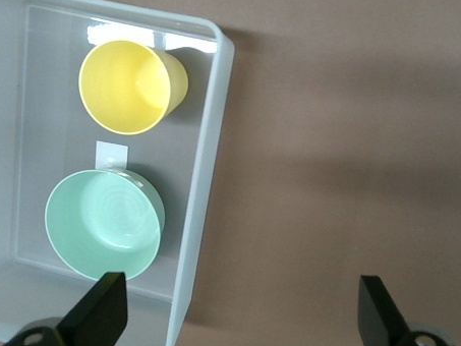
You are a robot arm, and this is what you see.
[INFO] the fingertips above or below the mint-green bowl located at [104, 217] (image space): below
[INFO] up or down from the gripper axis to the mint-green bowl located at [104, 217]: down
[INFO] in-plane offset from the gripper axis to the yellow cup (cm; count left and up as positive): (12.2, 10.4)
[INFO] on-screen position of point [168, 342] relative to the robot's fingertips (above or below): below
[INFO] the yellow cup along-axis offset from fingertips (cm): 22.9
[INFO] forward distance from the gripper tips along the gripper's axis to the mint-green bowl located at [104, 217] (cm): 26.8
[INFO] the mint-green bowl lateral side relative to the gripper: left
